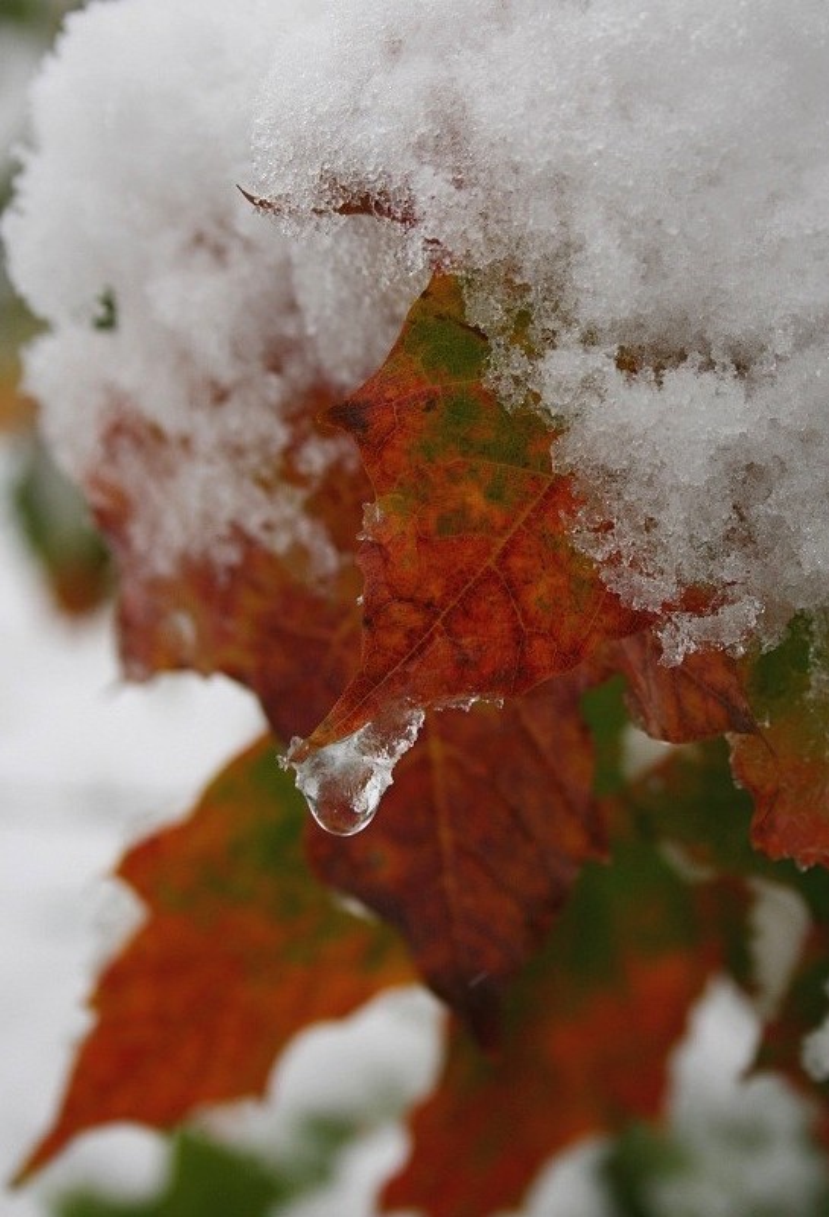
**Depth estimate for the autumn leaf at pixel <460, 534>, please. Tell me briefly.**
Close to 0.183 meters.

